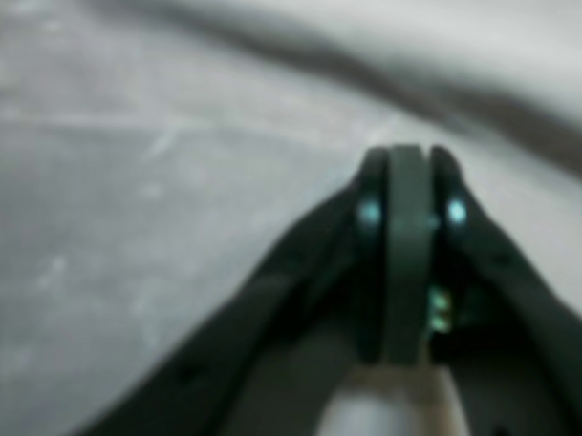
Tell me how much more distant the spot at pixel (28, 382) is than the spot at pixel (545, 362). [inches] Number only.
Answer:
2.4
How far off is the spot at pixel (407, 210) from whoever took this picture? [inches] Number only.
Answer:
3.7
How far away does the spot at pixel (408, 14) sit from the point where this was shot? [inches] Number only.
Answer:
4.8
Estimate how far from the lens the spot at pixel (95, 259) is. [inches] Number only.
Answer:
4.9
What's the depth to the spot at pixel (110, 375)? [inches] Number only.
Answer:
4.8
